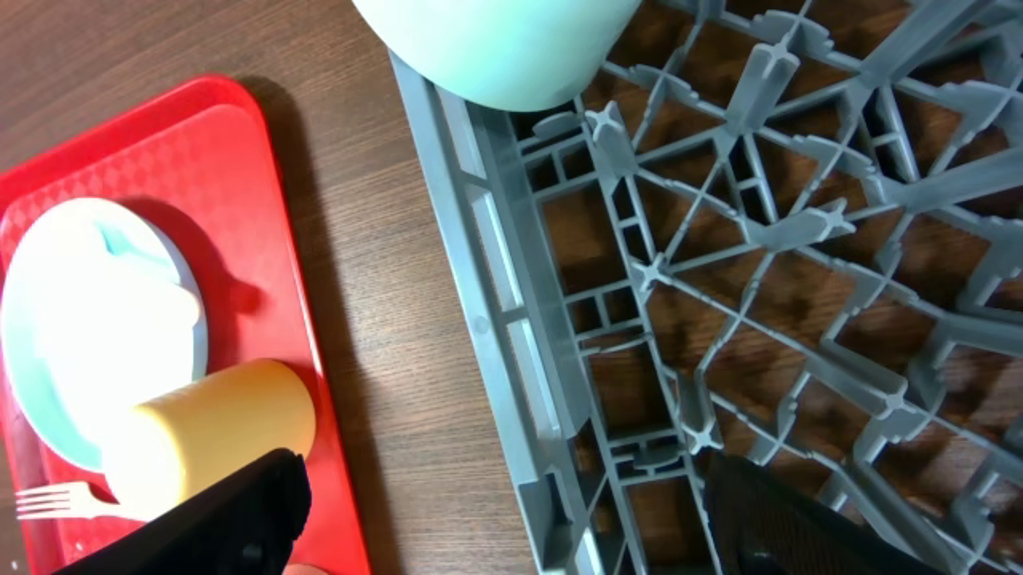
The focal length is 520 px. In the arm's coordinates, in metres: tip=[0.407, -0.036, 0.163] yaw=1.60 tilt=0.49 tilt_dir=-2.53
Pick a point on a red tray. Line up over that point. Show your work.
Red tray: pixel (176, 160)
Going straight down, the gripper lands at: (603, 350)
Gap right in the image: about -0.281 m
Gap up in the image: about 0.110 m
Image right, in the arm's axes = (cos(yaw), sin(yaw)) = (cos(1.60), sin(1.60)) = (-0.029, 1.000)
Image up, in the arm's axes = (-sin(yaw), cos(yaw)) = (-1.000, -0.029)
Move = gap right * image right + gap up * image up = -0.281 * (-0.029, 1.000) + 0.110 * (-1.000, -0.029) = (-0.102, -0.284) m
Goal = tip + move = (0.407, -0.036) + (-0.102, -0.284) = (0.305, -0.320) m
Distance to move = sqrt((-0.102)^2 + (-0.284)^2) = 0.302 m
Already lined up (within 0.02 m)? 0.302 >= 0.02, so no
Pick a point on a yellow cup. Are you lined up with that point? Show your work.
Yellow cup: pixel (189, 436)
Going straight down, the gripper lands at: (603, 350)
Gap right in the image: about -0.187 m
Gap up in the image: about -0.042 m
Image right, in the arm's axes = (cos(yaw), sin(yaw)) = (cos(1.60), sin(1.60)) = (-0.029, 1.000)
Image up, in the arm's axes = (-sin(yaw), cos(yaw)) = (-1.000, -0.029)
Move = gap right * image right + gap up * image up = -0.187 * (-0.029, 1.000) + (-0.042) * (-1.000, -0.029) = (0.047, -0.186) m
Goal = tip + move = (0.407, -0.036) + (0.047, -0.186) = (0.454, -0.222) m
Distance to move = sqrt(0.047^2 + (-0.186)^2) = 0.192 m
Lined up (within 0.02 m)? 0.192 >= 0.02, so no
